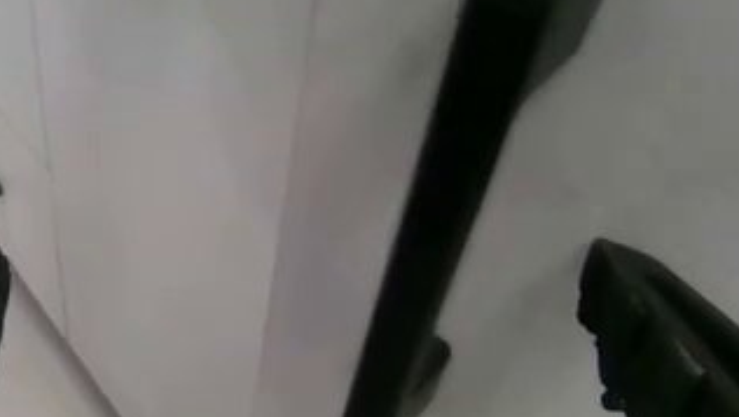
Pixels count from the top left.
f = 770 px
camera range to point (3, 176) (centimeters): 72.0
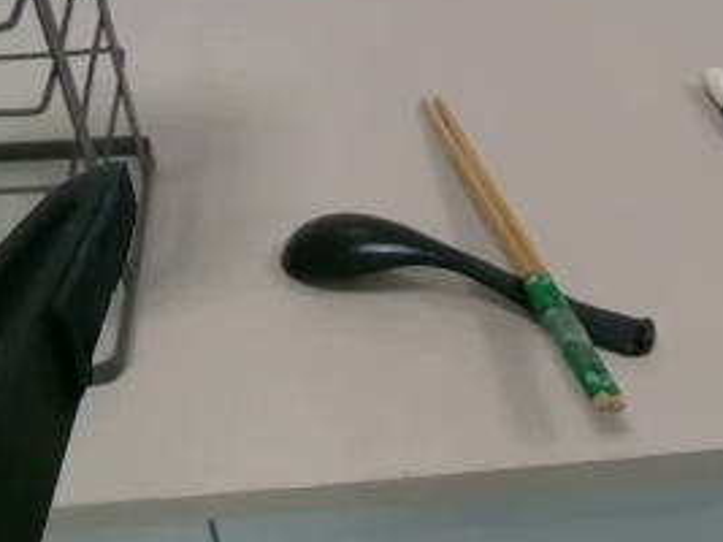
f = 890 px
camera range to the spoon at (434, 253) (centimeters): 37.8
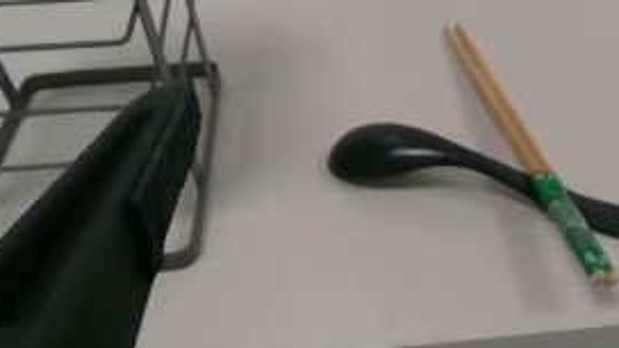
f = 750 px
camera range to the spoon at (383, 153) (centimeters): 38.5
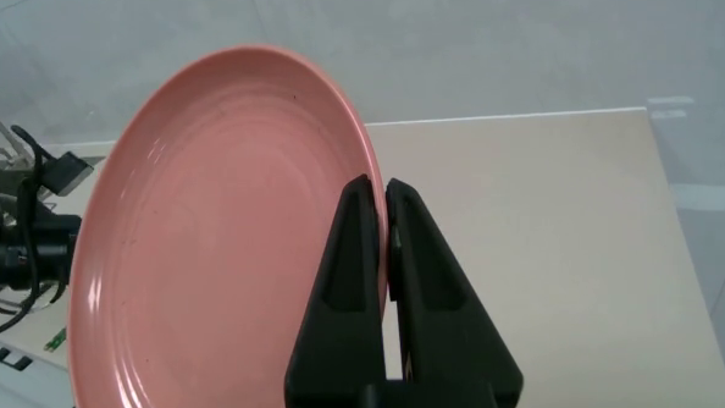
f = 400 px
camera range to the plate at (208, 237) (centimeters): 16.9
